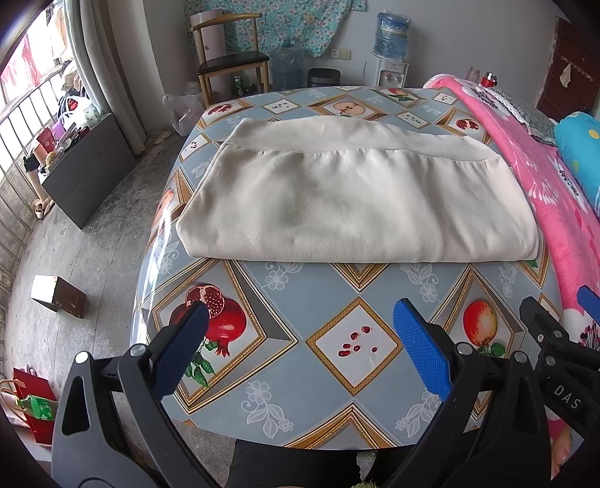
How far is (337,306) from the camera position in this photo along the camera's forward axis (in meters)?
0.210

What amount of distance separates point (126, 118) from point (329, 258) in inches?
60.44

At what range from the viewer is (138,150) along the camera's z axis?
1145 millimetres

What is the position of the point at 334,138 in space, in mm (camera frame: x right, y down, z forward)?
(48, -147, 313)

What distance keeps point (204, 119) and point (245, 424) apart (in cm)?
55.3

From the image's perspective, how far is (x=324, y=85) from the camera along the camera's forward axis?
53.27 inches

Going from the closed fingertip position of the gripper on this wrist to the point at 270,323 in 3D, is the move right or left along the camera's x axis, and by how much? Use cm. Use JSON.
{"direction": "left", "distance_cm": 2.9}

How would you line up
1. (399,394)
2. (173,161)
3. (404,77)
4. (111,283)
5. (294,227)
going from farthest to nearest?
1. (404,77)
2. (173,161)
3. (111,283)
4. (294,227)
5. (399,394)

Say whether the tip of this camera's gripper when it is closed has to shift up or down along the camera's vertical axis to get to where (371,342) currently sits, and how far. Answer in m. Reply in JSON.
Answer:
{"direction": "down", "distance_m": 0.059}

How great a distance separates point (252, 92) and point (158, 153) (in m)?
0.887

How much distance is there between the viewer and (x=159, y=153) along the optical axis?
1.167 meters

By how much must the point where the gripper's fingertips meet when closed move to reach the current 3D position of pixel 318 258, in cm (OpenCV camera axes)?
(1.7, -1.6, 9.3)

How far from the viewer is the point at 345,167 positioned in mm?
281

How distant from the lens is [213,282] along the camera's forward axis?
0.740ft

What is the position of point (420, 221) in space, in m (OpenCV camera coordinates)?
(0.121, -0.018, 0.213)

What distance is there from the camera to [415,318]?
0.089 metres

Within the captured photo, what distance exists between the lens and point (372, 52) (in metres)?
1.346

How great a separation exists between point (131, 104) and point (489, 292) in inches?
74.79

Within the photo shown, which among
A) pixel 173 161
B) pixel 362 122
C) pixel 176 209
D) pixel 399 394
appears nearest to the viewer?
pixel 399 394

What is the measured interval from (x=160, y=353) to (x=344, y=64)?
2098 mm

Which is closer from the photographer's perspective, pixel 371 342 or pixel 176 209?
pixel 371 342

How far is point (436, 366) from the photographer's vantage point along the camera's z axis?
2.49 inches

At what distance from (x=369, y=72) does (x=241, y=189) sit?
6.214 ft

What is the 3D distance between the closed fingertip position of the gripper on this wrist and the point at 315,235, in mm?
103

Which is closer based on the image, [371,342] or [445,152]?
[371,342]

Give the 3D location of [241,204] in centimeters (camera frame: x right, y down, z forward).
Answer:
(-6.8, -3.9, 25.3)
